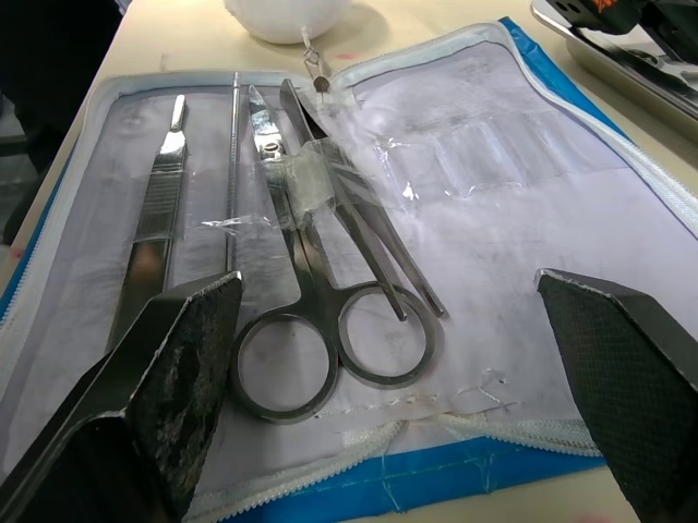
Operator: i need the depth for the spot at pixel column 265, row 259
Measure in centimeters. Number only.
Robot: 11
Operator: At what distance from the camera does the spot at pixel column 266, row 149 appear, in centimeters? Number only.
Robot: 14
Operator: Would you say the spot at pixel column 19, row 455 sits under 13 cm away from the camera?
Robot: Yes
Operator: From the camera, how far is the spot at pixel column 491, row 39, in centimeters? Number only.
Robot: 19
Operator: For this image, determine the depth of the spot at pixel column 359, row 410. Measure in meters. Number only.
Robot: 0.09
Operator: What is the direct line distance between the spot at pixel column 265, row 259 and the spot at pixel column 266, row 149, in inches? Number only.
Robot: 2
